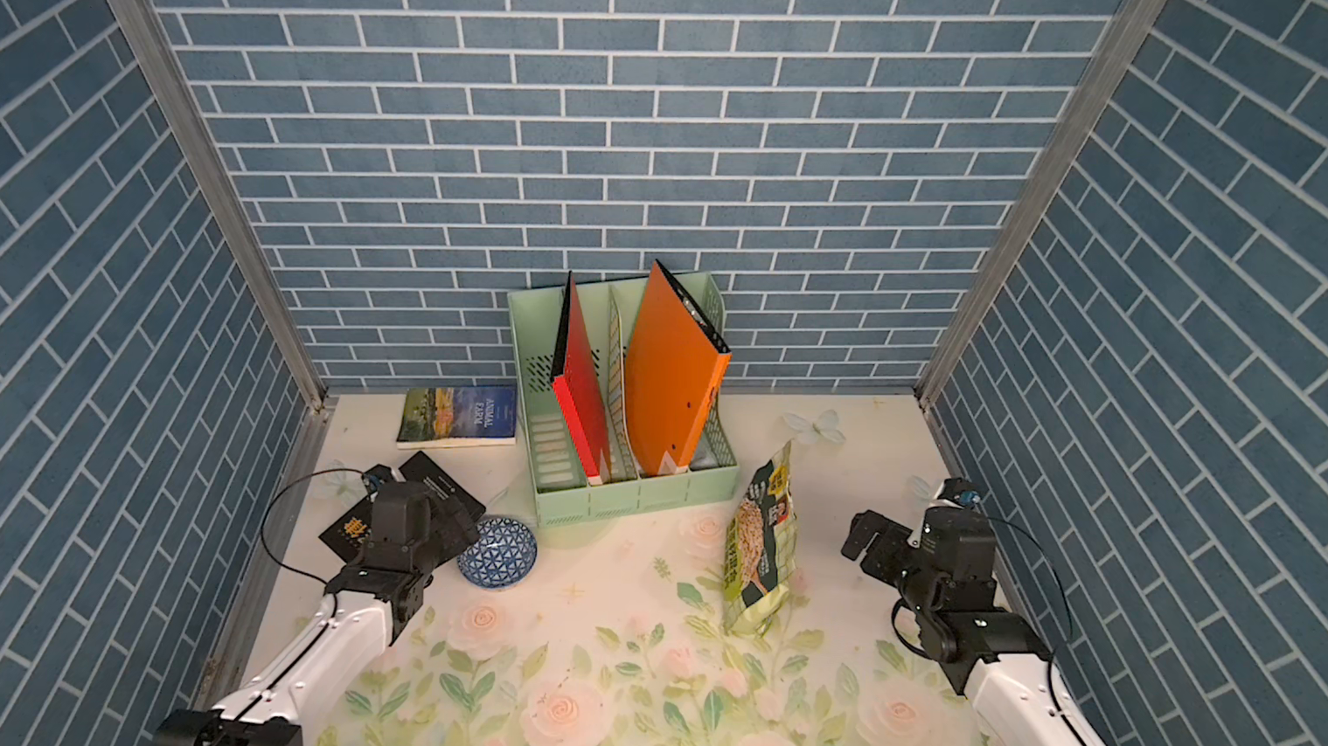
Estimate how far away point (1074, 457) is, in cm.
90.0
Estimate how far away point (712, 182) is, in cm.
94.3
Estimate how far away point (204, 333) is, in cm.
92.1
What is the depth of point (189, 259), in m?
0.891
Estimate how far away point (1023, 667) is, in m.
0.546
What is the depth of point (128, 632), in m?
0.767
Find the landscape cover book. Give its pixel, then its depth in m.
(432, 417), 1.180 m
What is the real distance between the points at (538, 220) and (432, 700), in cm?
71.4
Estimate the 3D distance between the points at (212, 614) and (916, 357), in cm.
127.4
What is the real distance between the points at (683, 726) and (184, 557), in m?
0.708
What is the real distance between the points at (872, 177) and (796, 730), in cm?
78.7
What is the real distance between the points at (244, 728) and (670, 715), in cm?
55.6
